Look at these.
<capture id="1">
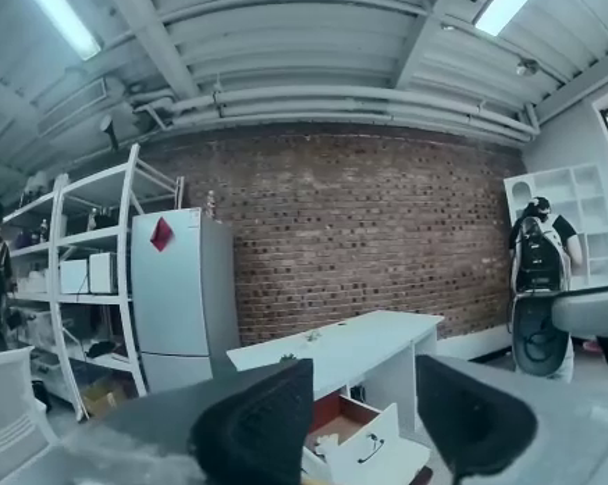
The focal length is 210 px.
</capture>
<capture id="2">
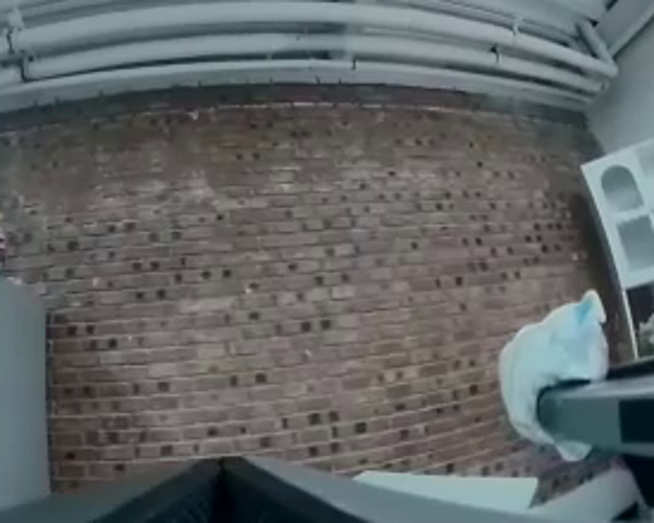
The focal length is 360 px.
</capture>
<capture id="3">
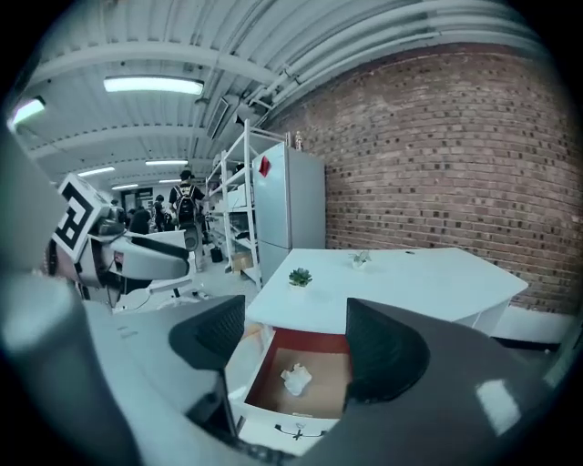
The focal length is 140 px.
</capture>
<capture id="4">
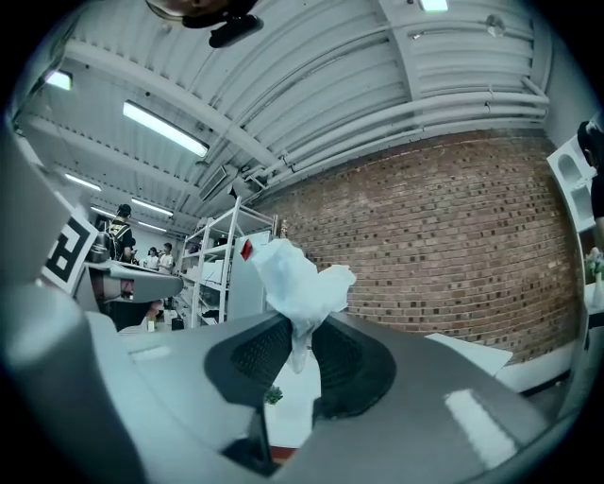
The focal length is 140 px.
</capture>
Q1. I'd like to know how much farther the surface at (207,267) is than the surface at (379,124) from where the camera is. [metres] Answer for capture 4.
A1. 0.6m

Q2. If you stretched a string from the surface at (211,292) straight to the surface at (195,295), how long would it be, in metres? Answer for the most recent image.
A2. 0.4m

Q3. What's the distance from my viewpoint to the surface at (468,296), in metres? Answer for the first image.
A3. 1.5m

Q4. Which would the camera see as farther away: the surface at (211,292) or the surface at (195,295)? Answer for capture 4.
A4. The surface at (211,292)

